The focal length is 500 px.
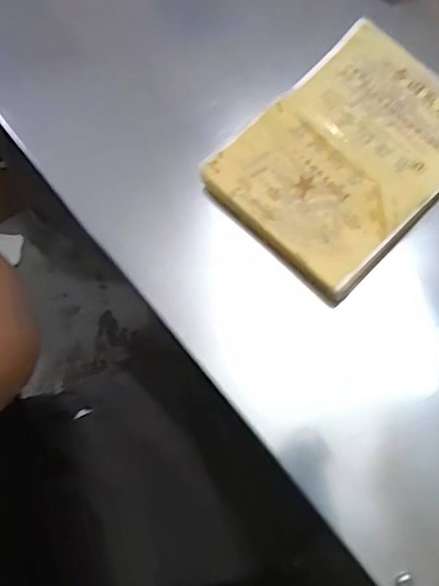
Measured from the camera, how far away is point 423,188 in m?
0.30

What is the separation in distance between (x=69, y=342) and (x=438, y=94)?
0.94 metres

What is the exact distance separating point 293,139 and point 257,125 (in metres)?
0.03

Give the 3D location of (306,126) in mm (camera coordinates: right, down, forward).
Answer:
(59, -111, 323)

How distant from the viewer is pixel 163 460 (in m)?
0.41

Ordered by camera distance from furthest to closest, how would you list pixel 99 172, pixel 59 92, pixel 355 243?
pixel 99 172 → pixel 59 92 → pixel 355 243

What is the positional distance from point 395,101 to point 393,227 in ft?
0.31

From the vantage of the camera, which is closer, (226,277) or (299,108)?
(299,108)

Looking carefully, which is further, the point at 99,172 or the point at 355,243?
the point at 99,172

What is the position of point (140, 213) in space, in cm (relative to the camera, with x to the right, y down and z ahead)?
(-10.9, -12.0, 77.0)

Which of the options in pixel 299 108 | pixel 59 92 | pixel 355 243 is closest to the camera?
pixel 355 243

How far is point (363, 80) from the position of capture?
33.1 centimetres

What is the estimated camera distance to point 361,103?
0.33 m

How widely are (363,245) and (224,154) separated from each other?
0.11 metres

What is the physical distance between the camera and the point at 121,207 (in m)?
0.76

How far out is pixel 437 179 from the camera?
0.30m

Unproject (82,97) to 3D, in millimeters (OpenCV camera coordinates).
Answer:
(-161, -243, 650)

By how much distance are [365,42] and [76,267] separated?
971 millimetres

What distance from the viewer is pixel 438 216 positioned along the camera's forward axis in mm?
469

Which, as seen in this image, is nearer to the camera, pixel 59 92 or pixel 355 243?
pixel 355 243

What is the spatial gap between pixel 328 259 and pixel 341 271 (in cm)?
1.1

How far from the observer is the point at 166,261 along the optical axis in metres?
0.81

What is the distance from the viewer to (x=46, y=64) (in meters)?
0.61
